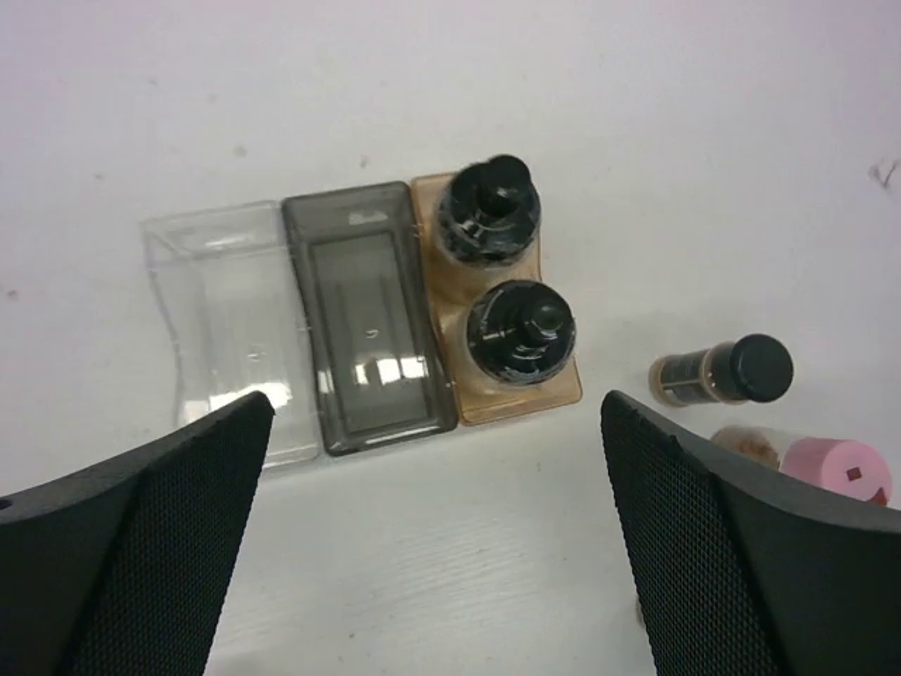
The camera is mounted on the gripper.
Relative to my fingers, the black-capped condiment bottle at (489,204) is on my right.
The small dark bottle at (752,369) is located 24.7 cm from the end effector's fingertips.
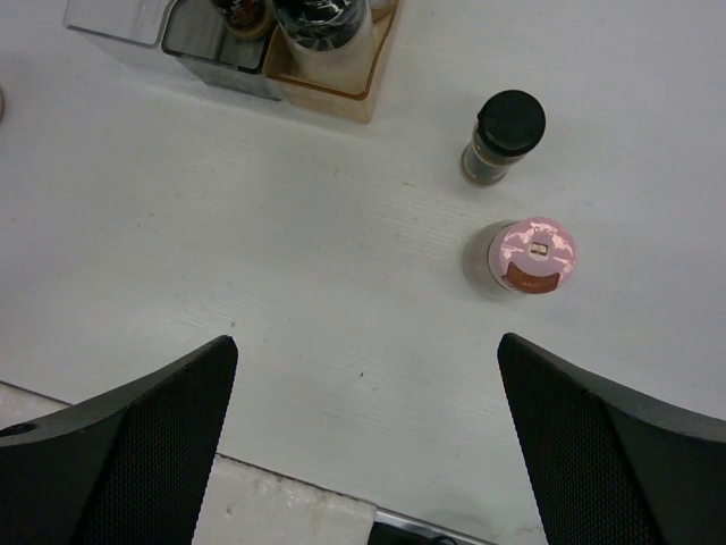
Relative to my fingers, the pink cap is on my right.
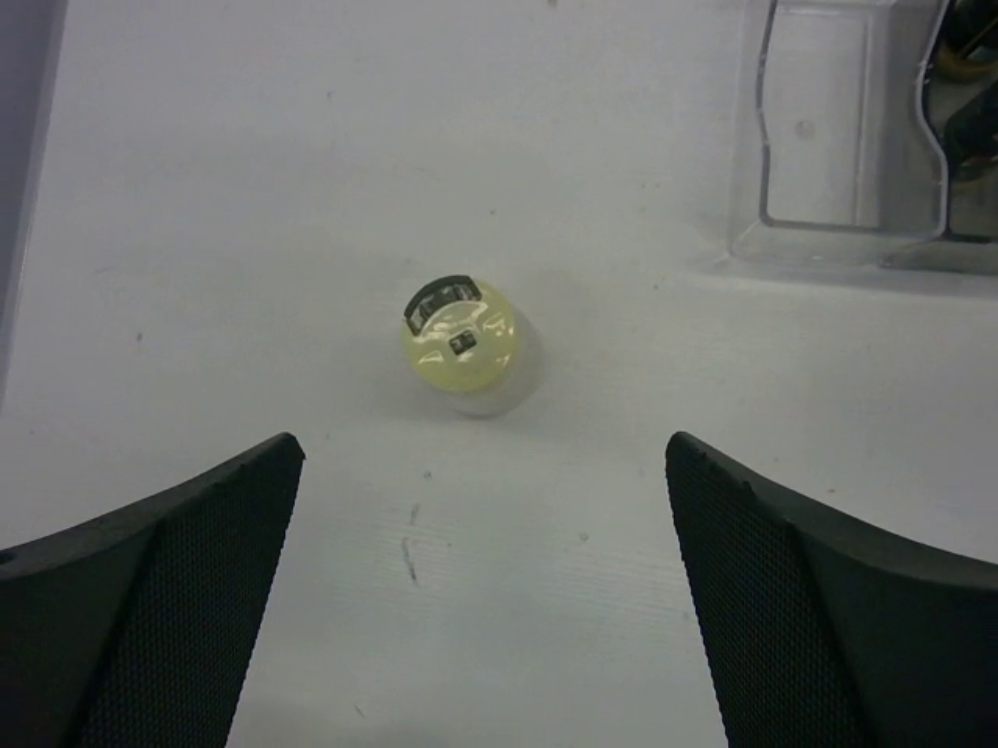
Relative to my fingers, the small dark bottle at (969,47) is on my right.
